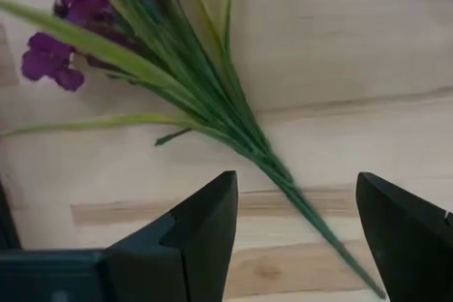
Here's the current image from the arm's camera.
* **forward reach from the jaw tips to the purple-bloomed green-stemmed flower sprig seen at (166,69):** 0.10 m
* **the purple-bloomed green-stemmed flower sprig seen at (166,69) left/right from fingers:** 0.07 m left
